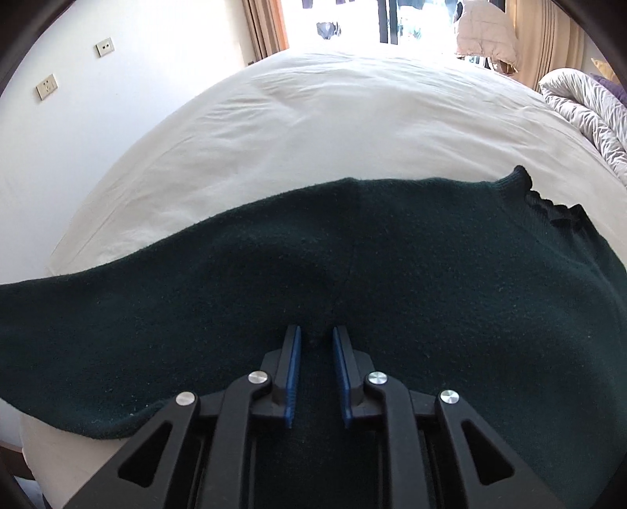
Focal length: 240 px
Q: Give me the direct distance from the white bed at (333, 118) to the dark green knit sweater at (392, 255). Measure in cm. Just the number.
A: 20.3
Q: Which is further off, the dark green knit sweater at (392, 255) or the white bed at (333, 118)?
A: white bed
Q: Which has the lower depth value, the spot at pixel (357, 109) or the spot at pixel (483, 237)?
A: spot at pixel (483, 237)
Q: which is deeper the spot at pixel (328, 188) or the spot at pixel (448, 154)
A: spot at pixel (448, 154)
